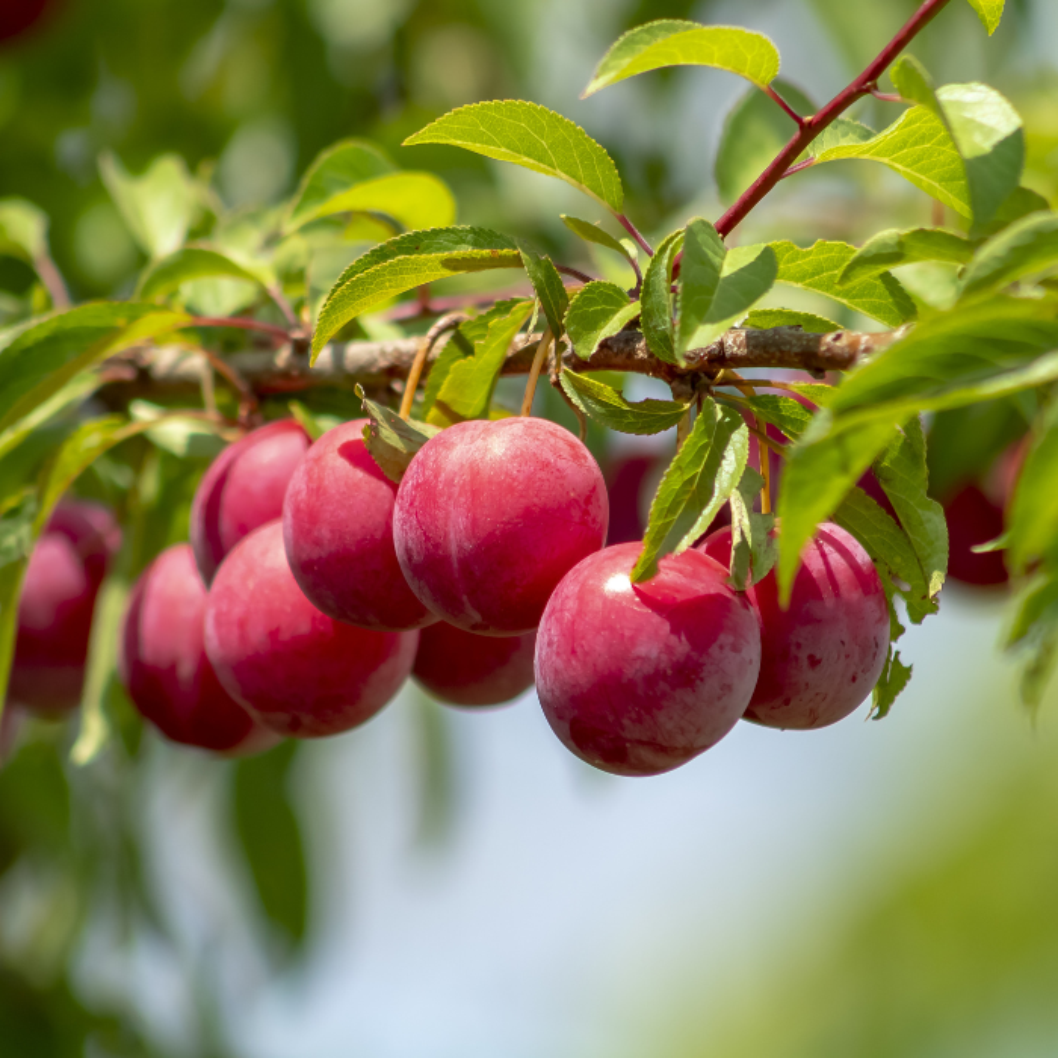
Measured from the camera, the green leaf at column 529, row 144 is 31 centimeters away.
